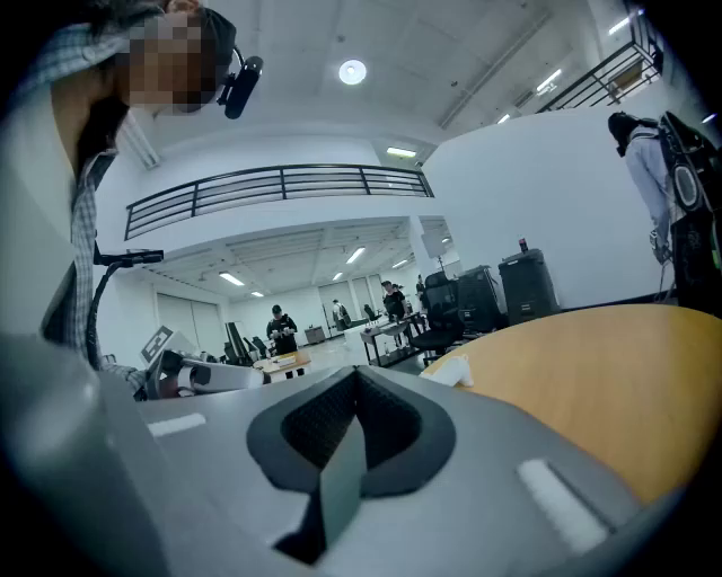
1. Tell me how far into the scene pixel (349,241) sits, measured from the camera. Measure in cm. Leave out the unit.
349.1
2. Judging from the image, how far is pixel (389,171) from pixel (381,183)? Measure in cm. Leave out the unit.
43.1
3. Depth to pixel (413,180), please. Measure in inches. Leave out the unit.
124.2
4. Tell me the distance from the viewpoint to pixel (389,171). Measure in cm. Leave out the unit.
296.1
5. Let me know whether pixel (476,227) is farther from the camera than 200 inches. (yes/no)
no
